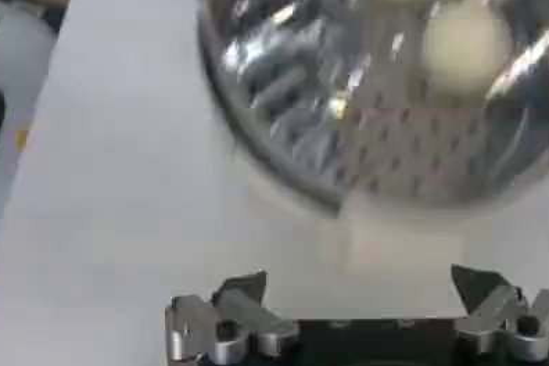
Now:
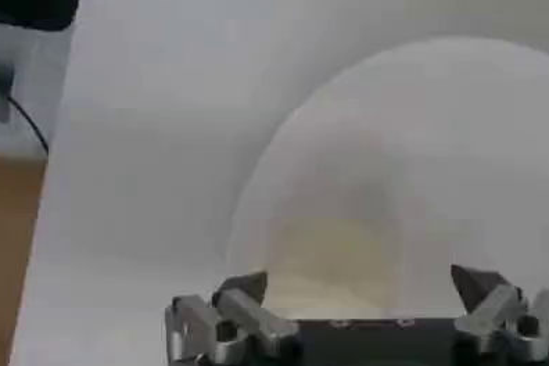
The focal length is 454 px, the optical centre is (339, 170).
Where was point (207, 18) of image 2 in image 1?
[82, 297]
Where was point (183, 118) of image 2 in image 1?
out of view
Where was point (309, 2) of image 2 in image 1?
[163, 282]
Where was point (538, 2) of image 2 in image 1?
[335, 275]
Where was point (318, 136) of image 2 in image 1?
out of view
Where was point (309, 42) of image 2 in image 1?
[160, 314]
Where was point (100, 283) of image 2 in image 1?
out of view
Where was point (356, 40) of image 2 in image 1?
hidden
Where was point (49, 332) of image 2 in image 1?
out of view
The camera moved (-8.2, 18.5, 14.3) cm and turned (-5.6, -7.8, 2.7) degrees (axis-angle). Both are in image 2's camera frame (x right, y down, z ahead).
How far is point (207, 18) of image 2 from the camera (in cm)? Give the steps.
Match in image 1: (82, 297)
Lens distortion: small
Without the rotation = (82, 297) rotated by (5.6, 7.8, -2.7) degrees = (167, 253)
Disparity in y = 253 - 18 = 235 px
Pixels from centre = 253 - 170 = 83 px
Depth = (focal length * move down - pixels from centre * move ahead) / disparity = (454 * 18.5 - 83 * 14.3) / 235 = (8399 - 1186.9) / 235 = 7212.1 / 235 = 30.7 cm
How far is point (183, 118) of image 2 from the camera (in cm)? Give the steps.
Match in image 1: out of view, so can't triangulate
Depth by eye: about 29.4 cm
